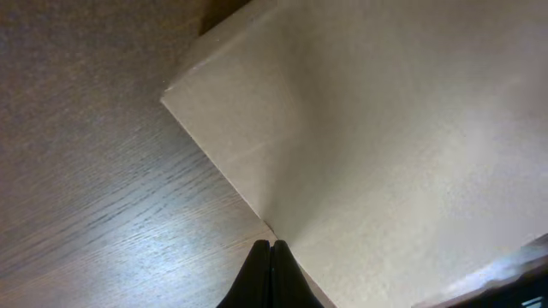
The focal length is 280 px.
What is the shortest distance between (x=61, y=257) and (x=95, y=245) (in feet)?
0.103

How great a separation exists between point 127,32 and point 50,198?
13.7 centimetres

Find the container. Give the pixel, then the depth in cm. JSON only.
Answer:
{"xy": [385, 128], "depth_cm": 9.2}

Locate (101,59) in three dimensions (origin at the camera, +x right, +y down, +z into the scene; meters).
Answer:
(-0.101, -0.055, 0.160)

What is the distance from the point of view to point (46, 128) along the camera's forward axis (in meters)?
0.175

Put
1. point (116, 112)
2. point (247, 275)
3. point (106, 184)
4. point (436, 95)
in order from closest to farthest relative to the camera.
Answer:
point (247, 275) < point (436, 95) < point (116, 112) < point (106, 184)

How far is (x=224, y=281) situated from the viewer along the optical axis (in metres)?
0.269

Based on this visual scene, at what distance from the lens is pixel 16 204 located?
19.9 centimetres

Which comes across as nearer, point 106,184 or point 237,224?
point 106,184

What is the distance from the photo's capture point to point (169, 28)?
0.514 feet

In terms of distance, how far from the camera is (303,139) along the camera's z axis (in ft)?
0.302

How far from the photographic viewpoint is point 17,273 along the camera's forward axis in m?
0.230

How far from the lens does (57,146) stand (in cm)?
18.2

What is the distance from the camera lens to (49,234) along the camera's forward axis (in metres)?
0.215

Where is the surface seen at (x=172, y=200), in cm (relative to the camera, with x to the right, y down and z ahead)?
(-8.0, 3.6, 21.5)

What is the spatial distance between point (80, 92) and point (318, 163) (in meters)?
0.156

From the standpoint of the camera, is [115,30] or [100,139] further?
[100,139]

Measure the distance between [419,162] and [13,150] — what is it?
0.236 meters
